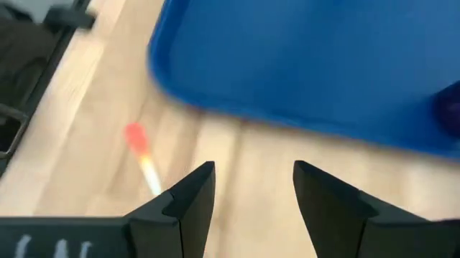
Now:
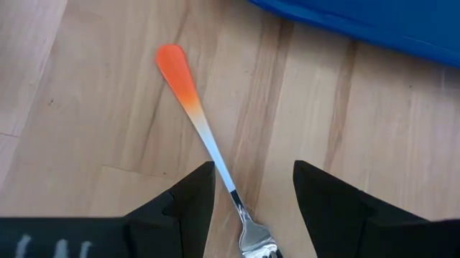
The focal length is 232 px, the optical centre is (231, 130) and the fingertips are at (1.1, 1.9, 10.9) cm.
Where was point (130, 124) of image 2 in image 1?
[108, 169]
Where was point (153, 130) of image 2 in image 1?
[120, 173]
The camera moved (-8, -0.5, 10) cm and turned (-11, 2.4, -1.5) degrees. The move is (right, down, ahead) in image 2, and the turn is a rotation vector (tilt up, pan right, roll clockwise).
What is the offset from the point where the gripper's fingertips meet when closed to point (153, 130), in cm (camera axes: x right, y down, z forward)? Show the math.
Same point in image 1: (120, 173)
Lens distortion: small
With the camera's turn undone = (120, 173) rotated by (11, -2.4, 1.5) degrees = (109, 125)
Disparity in x = 109 - 153 = -44 px
Pixels from centre = 109 - 231 = -122 px
Depth = (focal length · move right - pixels from centre · move ahead) / disparity = (232 · (-8) - (-122) · 10) / (-44) = (-1856 - (-1220)) / (-44) = -636 / (-44) = 14.5 cm
Right of the camera = (x - centre x) · depth / focal length = (153 - 231) · 14.5 / 232 = -4.9 cm
Down from the camera = (y - centre y) · depth / focal length = (130 - 130) · 14.5 / 232 = 0.0 cm
Offset = (right, down, depth) - fingertips = (-4.9, 0.0, 14.5) - (1.1, 1.9, 10.9) = (-6.0, -1.9, 3.6) cm
Between the fingers? no
